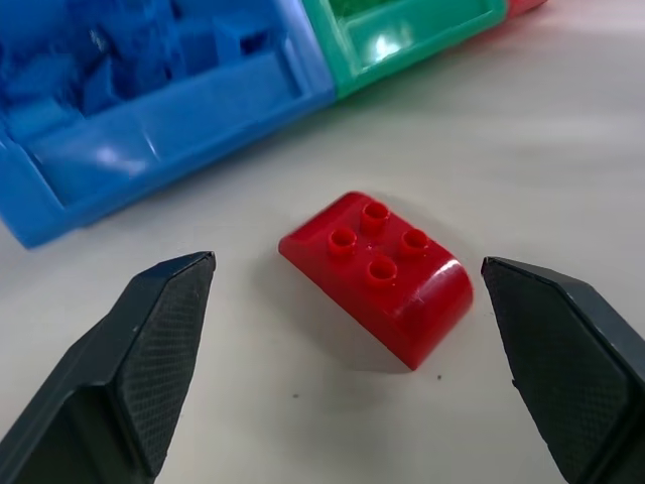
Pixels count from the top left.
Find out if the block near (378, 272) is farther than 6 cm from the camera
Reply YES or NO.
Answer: YES.
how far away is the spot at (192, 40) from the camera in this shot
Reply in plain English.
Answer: I'd say 17.5 cm.
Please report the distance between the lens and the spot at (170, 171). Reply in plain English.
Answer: Depth: 14.0 cm.
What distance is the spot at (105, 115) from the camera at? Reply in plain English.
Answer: Depth: 13.0 cm.
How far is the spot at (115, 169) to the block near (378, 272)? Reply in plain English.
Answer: It comes to 9.3 cm.
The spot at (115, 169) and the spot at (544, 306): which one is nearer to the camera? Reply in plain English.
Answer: The spot at (544, 306), by the look of it.
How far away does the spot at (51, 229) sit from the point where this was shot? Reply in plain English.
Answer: About 12.6 cm from the camera.
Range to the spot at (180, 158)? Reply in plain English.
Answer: Its depth is about 14.0 cm.
